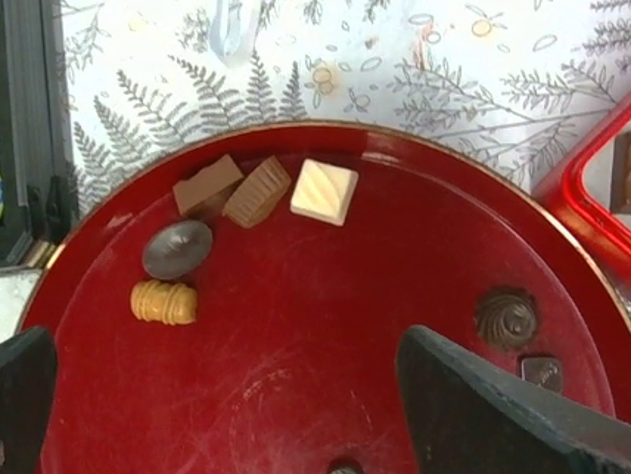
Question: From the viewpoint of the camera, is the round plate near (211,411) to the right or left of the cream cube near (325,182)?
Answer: Left

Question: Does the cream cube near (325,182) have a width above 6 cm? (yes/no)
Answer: No

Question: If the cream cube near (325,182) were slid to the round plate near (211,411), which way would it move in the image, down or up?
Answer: Down

